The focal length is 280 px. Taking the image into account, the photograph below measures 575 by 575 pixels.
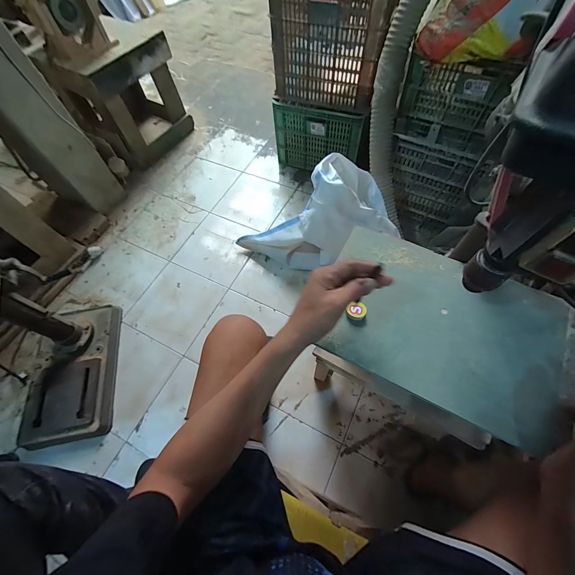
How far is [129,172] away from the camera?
1350 mm

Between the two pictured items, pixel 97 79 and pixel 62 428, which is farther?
pixel 97 79

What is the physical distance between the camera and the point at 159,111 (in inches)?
65.39

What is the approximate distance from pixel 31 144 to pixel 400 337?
1.348 metres

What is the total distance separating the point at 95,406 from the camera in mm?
886

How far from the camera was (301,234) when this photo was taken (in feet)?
3.077

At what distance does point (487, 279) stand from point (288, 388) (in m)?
0.721

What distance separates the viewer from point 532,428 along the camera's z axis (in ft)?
1.169

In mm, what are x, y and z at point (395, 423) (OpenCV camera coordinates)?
(329, 412, 856)

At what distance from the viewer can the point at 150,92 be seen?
1.650m

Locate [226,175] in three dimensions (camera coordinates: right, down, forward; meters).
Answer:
(-0.305, -0.562, 1.409)

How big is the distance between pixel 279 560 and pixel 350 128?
127.2cm

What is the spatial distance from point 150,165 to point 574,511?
5.685ft

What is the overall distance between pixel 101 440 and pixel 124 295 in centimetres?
50.5

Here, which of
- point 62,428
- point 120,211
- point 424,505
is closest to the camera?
point 424,505

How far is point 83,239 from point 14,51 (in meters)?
0.622

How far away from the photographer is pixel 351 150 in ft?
3.874

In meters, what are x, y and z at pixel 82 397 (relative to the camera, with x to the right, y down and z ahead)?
(-0.654, 0.352, 0.898)

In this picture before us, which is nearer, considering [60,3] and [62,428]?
[62,428]

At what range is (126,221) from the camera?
50.22 inches

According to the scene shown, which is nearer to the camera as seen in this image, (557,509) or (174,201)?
(557,509)

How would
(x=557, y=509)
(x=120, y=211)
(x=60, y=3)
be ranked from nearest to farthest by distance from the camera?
(x=557, y=509)
(x=60, y=3)
(x=120, y=211)

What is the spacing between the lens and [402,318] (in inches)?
16.90
